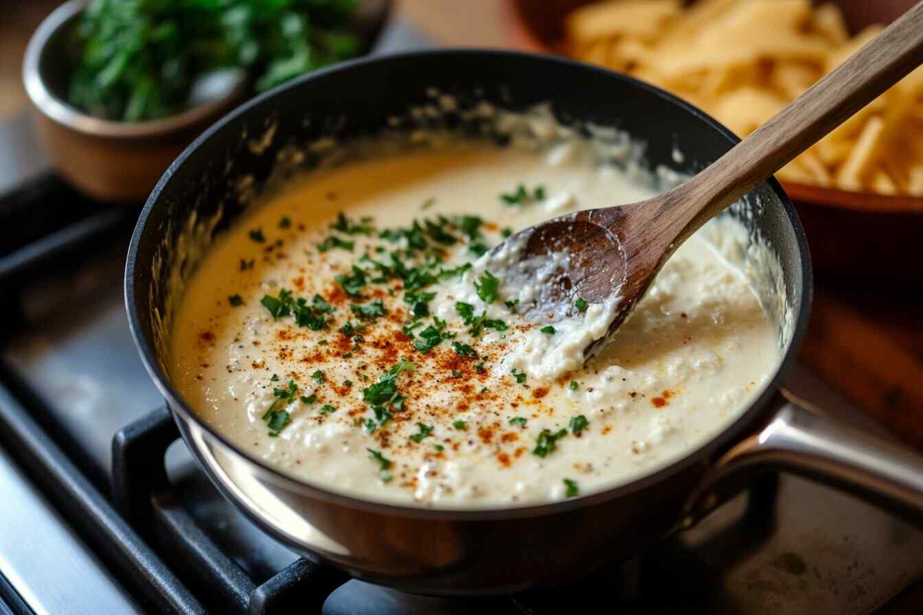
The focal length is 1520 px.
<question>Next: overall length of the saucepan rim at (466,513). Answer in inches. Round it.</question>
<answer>~8 inches</answer>
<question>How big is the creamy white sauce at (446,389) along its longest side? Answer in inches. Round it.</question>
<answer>~8 inches</answer>
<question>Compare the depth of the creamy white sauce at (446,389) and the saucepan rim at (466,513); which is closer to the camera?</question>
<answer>the saucepan rim</answer>
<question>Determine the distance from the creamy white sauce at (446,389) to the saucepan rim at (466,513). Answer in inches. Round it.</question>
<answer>~4 inches</answer>
